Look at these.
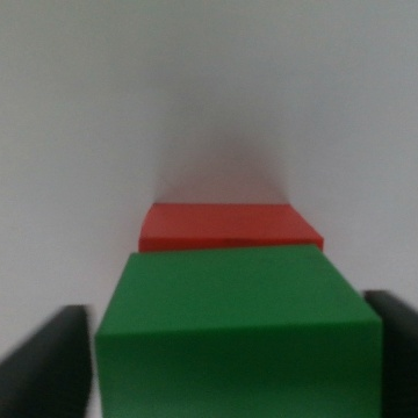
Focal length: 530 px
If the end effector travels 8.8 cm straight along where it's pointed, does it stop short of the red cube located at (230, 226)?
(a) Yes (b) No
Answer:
b
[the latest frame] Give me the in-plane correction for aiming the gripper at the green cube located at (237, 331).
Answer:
right by 0.2 cm, up by 1.5 cm
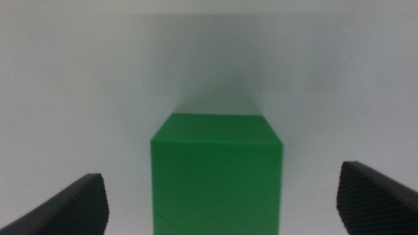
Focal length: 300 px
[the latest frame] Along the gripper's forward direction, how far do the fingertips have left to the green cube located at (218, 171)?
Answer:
0.9 cm
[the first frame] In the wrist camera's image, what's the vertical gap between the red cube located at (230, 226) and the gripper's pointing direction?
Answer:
up by 1.0 cm
